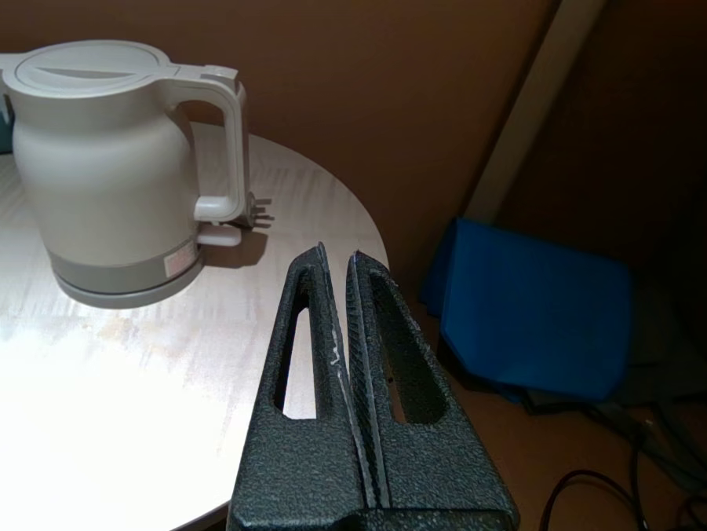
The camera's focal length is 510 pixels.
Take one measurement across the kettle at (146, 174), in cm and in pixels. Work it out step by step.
True size ≈ 20.0 cm
Edges: (97, 40), (187, 284)
Apparent size = √((187 − 97)² + (284 − 40)²) = 260 px
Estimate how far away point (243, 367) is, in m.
0.37
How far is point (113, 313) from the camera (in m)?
0.41
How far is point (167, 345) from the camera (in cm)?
38.9
